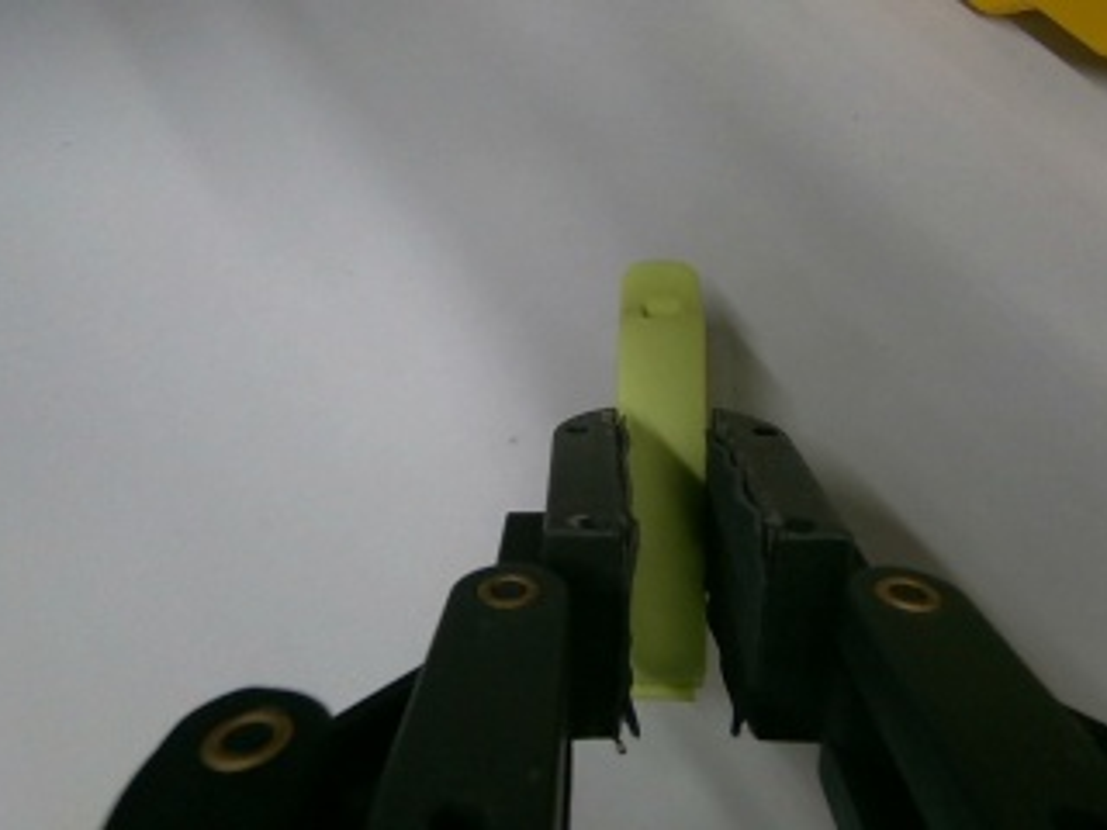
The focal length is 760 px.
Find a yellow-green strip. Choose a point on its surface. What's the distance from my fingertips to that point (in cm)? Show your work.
Where the fingertips would meet: pixel (646, 458), depth ≈ 11.2 cm
Yellow-green strip: pixel (662, 312), depth ≈ 9.7 cm
Ahead = object depth - fingertip depth = 9.7 - 11.2 = -1.5 cm
Right of the fingertips ≈ 0.1 cm
Down from the fingertips ≈ -2.0 cm
Distance = √(ahead² + right² + down²) = √((-1.5)² + 0.1² + (-2.0)²) = 2.5 cm
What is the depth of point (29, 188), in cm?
17.8
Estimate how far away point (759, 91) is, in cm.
15.5
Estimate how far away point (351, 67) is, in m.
0.174
